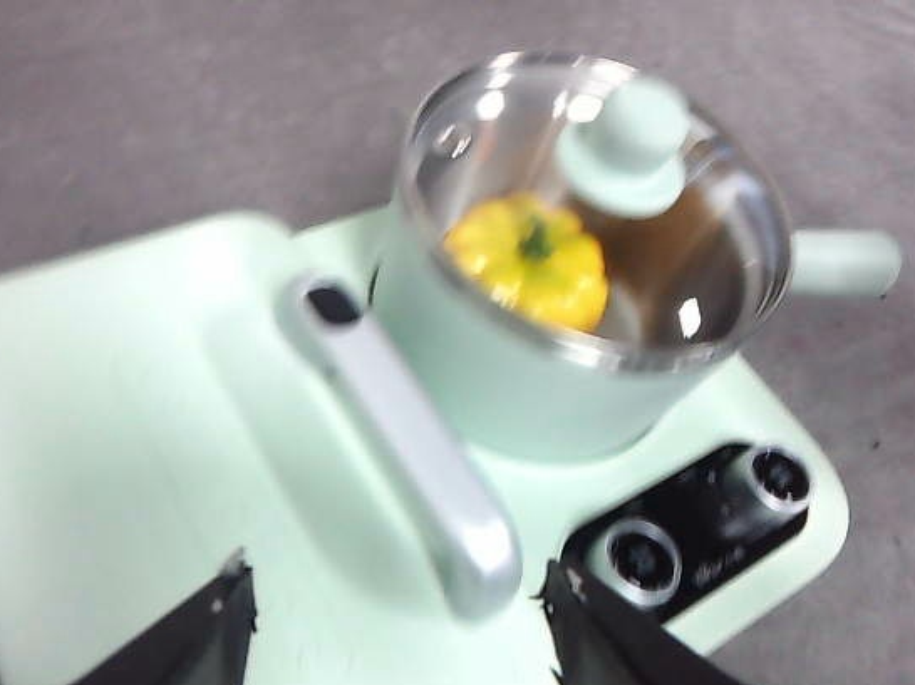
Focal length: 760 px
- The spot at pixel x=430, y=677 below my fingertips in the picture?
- Yes.
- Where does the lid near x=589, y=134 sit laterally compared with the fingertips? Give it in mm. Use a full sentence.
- The left/right gap between the gripper fingers and the lid near x=589, y=134 measures 67 millimetres to the right.
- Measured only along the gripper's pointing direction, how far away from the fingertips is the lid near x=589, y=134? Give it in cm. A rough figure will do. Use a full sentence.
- Along where the gripper points, the separation between its tips and the lid near x=589, y=134 is 19 centimetres.
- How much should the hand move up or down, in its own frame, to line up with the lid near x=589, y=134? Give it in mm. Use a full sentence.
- The gripper's vertical error to the lid near x=589, y=134, expressed in its own frame, is 65 millimetres up.
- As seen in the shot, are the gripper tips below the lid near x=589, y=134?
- Yes.
